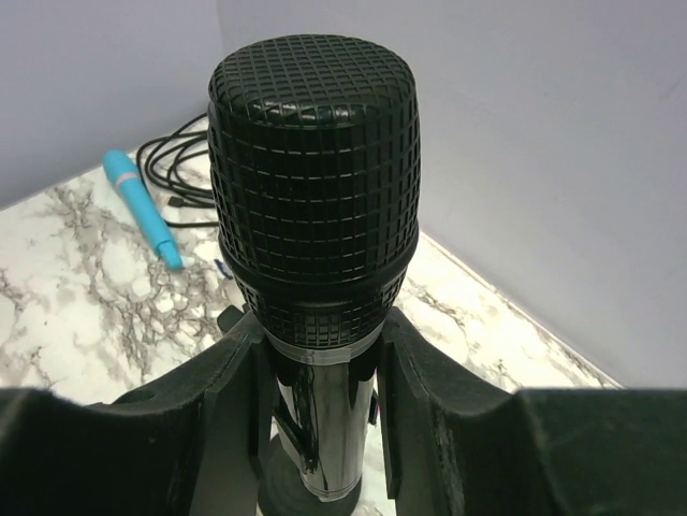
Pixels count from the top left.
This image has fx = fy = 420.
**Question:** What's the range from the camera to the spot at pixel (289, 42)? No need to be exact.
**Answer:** The spot at pixel (289, 42) sits about 81 millimetres away.

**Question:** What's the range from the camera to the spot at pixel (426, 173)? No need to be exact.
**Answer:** The spot at pixel (426, 173) sits about 591 millimetres away.

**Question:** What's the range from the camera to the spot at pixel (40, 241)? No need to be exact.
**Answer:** The spot at pixel (40, 241) sits about 584 millimetres away.

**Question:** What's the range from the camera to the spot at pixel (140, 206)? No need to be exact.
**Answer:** The spot at pixel (140, 206) sits about 593 millimetres away.

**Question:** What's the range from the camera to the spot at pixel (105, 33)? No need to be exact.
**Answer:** The spot at pixel (105, 33) sits about 609 millimetres away.

